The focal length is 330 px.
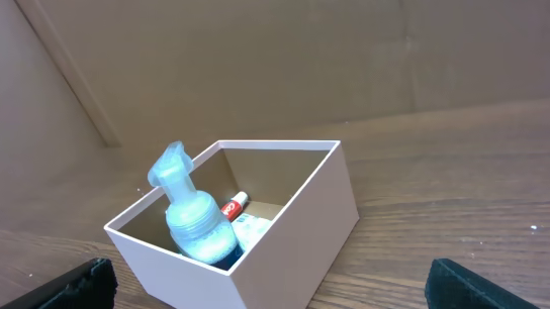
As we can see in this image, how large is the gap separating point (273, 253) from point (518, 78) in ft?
1.585

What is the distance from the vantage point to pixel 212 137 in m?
0.803

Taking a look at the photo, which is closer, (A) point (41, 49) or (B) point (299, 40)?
(B) point (299, 40)

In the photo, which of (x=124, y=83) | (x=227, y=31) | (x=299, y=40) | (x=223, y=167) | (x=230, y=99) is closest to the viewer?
(x=223, y=167)

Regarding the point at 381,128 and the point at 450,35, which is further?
the point at 381,128

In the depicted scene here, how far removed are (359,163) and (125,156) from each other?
65.6 centimetres

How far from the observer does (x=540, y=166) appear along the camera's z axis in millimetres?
376

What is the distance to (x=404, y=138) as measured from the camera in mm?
520

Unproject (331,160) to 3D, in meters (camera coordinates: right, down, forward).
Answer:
(0.056, 0.006, 0.331)

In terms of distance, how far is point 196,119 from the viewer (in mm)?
808

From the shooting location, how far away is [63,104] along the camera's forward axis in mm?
937

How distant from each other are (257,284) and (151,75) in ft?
2.248

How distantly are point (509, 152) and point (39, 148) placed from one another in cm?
106.2

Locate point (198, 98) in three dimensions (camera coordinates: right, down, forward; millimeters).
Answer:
(-180, -132, 770)

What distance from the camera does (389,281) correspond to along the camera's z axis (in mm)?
300

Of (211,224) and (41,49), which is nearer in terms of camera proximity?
(211,224)

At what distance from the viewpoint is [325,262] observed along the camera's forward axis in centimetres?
32.4

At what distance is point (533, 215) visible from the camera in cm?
31.8

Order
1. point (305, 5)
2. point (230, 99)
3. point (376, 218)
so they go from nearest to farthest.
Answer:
point (376, 218) < point (305, 5) < point (230, 99)

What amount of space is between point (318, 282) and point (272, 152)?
0.162 m

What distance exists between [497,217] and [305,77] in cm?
40.9

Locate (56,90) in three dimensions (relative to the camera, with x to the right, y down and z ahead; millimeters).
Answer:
(-630, -185, 921)

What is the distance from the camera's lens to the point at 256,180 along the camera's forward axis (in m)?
0.455
